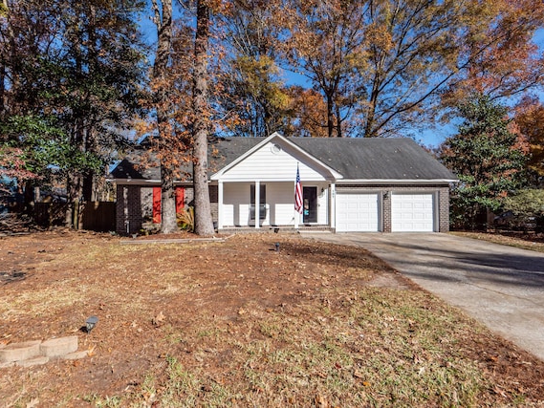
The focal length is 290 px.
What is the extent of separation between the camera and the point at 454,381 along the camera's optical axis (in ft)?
8.54

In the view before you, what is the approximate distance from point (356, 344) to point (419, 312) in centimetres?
143

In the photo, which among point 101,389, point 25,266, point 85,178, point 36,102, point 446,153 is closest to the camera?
point 101,389

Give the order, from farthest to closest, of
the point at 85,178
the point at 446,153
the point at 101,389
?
the point at 446,153
the point at 85,178
the point at 101,389

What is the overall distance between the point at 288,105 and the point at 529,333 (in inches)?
814

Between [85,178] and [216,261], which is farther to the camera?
[85,178]

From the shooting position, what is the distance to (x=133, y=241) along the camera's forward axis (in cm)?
966

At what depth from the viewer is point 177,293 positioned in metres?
4.82

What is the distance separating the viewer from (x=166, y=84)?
1090cm

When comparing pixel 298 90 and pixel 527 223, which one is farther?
pixel 298 90

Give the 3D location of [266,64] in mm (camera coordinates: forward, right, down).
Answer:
(18920, -353, -9020)

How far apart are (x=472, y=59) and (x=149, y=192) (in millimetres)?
22626

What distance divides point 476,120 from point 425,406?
17.7 m

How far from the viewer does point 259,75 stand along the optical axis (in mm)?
19447

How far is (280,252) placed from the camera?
800 centimetres

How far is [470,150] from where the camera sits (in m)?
15.3

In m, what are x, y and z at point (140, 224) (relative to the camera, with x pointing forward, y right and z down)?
(14.37, -6.39, 0.97)

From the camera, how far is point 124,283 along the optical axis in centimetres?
538

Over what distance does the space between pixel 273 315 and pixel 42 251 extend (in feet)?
26.5

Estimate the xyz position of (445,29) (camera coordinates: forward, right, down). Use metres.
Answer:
(19.50, 11.72, -11.84)

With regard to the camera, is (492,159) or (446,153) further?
(446,153)

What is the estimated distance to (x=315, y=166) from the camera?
13547 mm

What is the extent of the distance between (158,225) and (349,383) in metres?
13.3
